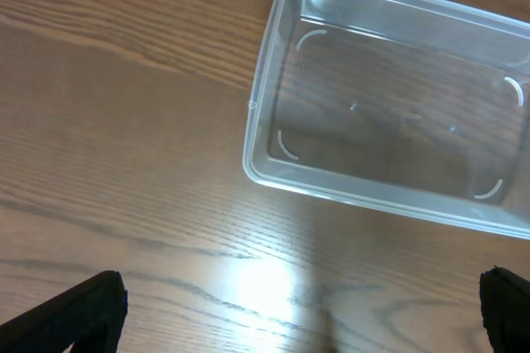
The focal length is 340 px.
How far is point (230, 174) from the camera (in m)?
0.387
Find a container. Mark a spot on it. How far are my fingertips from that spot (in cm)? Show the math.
Where the fingertips would meet: pixel (313, 285), depth ≈ 9.5 cm
Container: pixel (434, 106), depth ≈ 39.8 cm
Ahead = object depth - fingertip depth = 39.8 - 9.5 = 30.3 cm
Right of the fingertips ≈ 13.9 cm
Down from the fingertips ≈ -10.4 cm
Distance = sqrt(ahead^2 + right^2 + down^2) = sqrt(30.3^2 + 13.9^2 + (-10.4)^2) = 34.9 cm
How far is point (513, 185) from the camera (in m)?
0.415
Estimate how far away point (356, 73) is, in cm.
38.7
